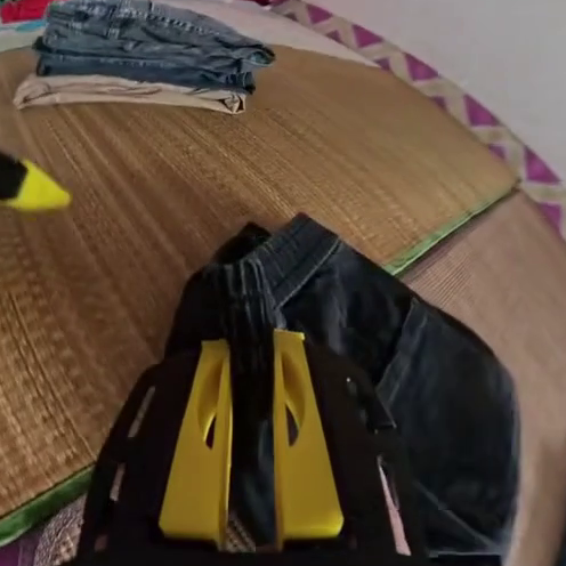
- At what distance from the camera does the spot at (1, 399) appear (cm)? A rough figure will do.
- 23 cm
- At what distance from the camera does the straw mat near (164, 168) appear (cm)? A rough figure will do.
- 50 cm
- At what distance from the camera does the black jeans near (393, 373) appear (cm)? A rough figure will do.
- 38 cm
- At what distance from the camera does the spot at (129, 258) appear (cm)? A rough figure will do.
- 38 cm
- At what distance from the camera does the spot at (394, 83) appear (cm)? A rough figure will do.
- 179 cm
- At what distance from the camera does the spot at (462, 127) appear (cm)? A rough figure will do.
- 182 cm
